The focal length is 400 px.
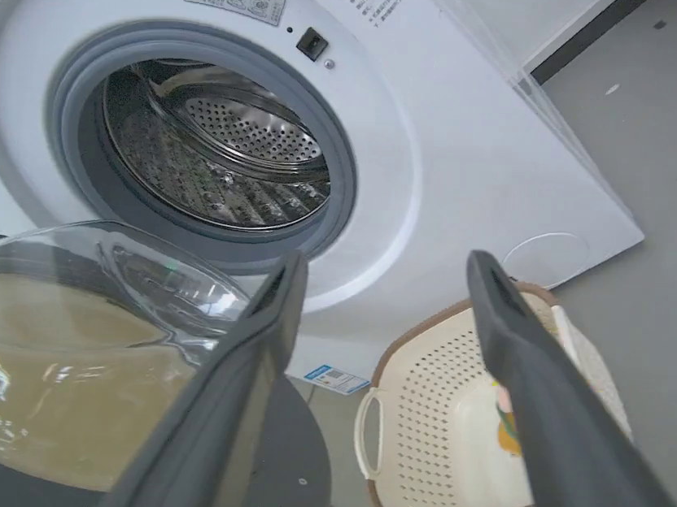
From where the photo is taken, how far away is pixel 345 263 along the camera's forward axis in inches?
22.33

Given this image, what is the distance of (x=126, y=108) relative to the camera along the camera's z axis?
58.9 cm

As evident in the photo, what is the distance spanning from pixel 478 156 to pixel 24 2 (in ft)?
1.412

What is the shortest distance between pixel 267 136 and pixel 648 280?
0.689 metres

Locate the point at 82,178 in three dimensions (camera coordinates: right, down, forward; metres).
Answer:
(-0.290, -0.086, 0.479)

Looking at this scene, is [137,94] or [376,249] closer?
[376,249]

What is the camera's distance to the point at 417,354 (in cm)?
59.1

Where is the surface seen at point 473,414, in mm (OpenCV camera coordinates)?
(205, 245, 597)

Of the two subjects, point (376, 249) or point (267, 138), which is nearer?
point (376, 249)

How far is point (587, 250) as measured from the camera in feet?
1.588

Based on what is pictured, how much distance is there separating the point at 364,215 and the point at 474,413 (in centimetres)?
35.2

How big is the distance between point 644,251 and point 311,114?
0.467m

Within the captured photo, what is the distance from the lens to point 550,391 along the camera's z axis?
0.223ft

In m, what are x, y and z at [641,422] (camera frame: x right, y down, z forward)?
(0.335, 0.189, 0.412)

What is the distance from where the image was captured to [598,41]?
76.4cm

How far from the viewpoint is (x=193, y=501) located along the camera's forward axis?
5.9 centimetres

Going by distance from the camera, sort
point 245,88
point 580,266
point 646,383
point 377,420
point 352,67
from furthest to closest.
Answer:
point 245,88, point 377,420, point 580,266, point 646,383, point 352,67

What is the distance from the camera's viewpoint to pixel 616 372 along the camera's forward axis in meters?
0.459

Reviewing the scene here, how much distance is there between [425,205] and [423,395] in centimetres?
31.3

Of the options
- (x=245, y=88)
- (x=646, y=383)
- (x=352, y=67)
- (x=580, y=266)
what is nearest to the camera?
(x=352, y=67)

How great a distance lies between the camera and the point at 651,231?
0.499 m

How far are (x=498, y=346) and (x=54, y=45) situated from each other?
0.463 m

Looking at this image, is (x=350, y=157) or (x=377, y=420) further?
(x=377, y=420)
